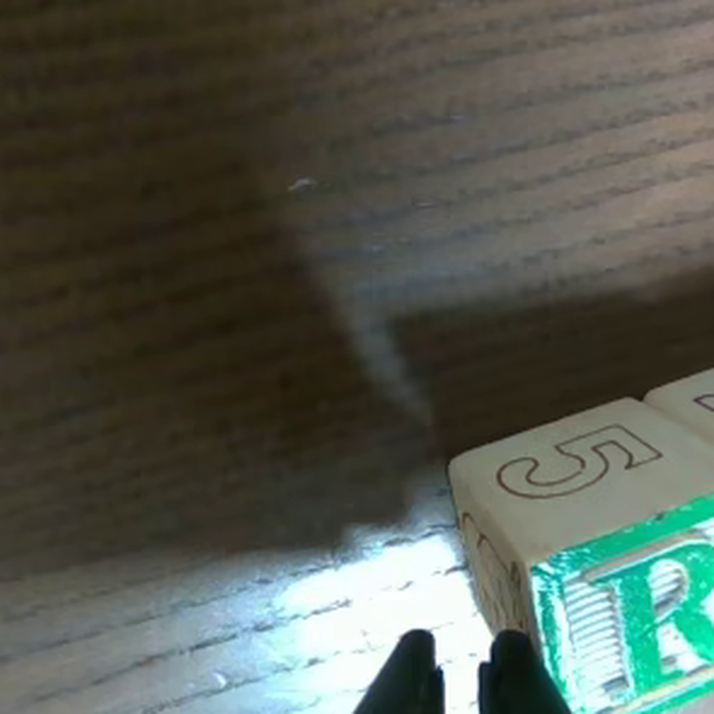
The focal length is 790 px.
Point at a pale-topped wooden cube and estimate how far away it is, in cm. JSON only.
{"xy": [613, 519], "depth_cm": 8.7}
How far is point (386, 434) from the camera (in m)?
0.106
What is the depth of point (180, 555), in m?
0.103
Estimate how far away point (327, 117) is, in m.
0.092
